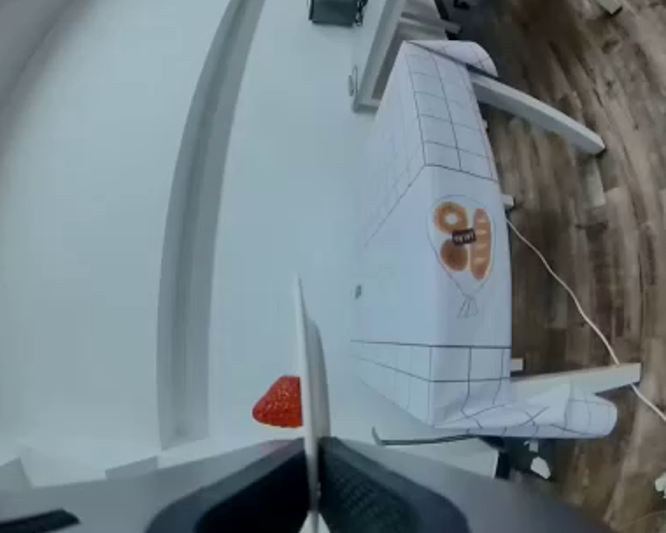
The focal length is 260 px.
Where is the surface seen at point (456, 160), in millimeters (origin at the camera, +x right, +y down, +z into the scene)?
(204, -179, 416)

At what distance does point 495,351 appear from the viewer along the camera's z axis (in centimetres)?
35.2

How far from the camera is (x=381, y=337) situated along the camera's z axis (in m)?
0.571

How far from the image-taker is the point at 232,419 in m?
0.789

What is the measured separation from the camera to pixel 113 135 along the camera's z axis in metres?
0.815

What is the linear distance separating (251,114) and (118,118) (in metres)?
0.548

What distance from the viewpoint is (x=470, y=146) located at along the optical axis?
0.431 meters

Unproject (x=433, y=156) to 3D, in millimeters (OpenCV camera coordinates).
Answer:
(165, -182, 417)

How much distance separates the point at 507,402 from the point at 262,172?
997 mm

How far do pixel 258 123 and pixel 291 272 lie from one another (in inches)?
24.48

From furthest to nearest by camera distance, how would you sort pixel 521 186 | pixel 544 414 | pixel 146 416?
pixel 521 186
pixel 146 416
pixel 544 414

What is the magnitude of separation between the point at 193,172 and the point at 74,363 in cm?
82.1

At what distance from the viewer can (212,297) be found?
854 millimetres

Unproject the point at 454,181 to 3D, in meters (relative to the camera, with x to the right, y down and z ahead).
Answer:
(0.193, -0.138, 0.404)

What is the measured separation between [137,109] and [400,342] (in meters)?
1.259

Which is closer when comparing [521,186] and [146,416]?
[146,416]

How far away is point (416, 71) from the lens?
18.61 inches

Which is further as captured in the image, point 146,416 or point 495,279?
point 146,416

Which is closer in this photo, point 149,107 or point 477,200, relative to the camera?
point 477,200

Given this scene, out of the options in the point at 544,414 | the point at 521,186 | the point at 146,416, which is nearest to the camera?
the point at 544,414

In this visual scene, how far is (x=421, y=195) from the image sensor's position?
1.408 feet

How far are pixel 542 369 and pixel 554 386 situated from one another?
576 mm

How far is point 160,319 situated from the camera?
2.571 ft
